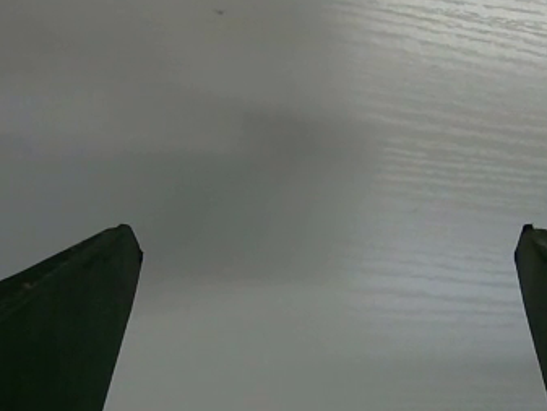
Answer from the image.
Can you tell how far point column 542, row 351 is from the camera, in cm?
12.9 centimeters
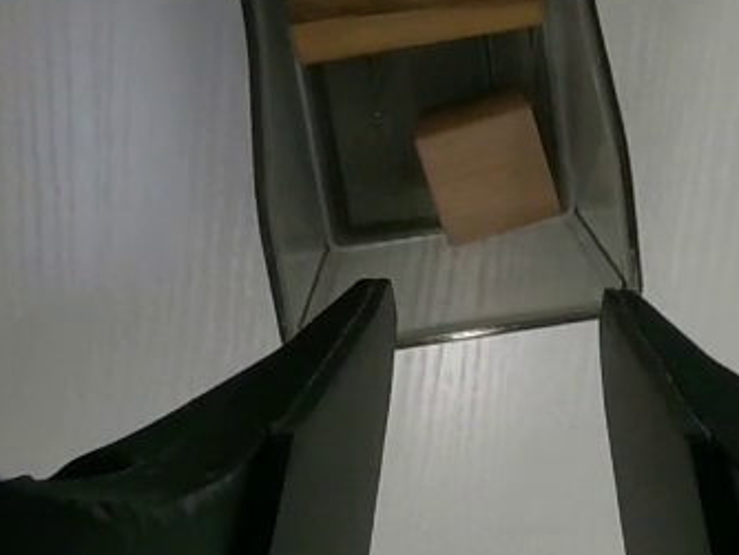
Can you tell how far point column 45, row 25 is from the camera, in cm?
23.5 centimeters
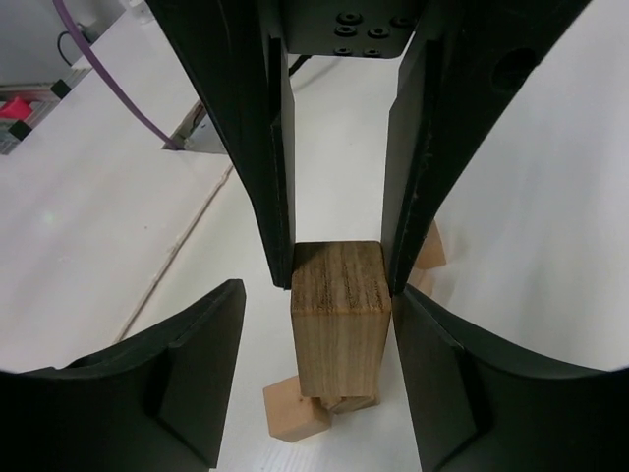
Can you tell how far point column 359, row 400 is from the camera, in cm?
22.7 centimeters
